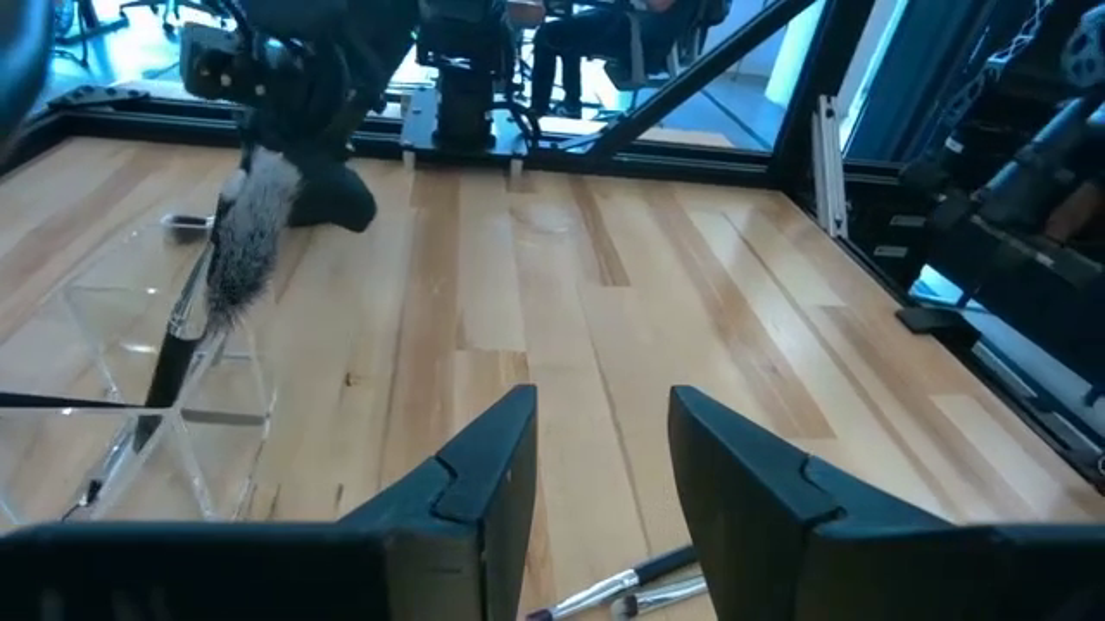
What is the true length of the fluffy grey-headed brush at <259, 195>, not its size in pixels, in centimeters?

7.0 centimetres

